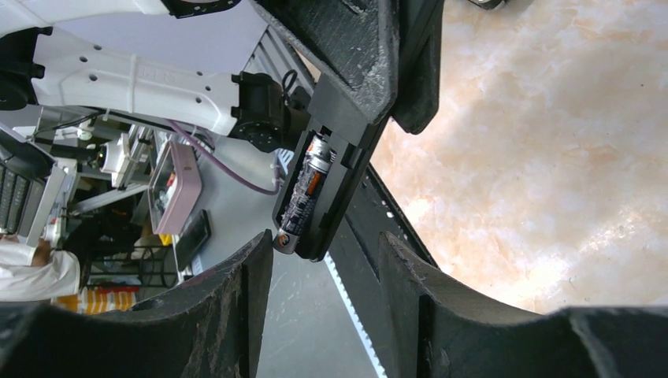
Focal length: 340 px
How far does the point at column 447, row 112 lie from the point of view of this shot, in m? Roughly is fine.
about 0.38 m
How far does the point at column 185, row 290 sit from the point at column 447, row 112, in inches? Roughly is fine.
about 14 in
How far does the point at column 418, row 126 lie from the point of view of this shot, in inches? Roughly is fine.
about 5 in
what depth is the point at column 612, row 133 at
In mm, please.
about 273 mm
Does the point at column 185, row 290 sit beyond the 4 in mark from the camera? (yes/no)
no
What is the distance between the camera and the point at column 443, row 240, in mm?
about 366 mm
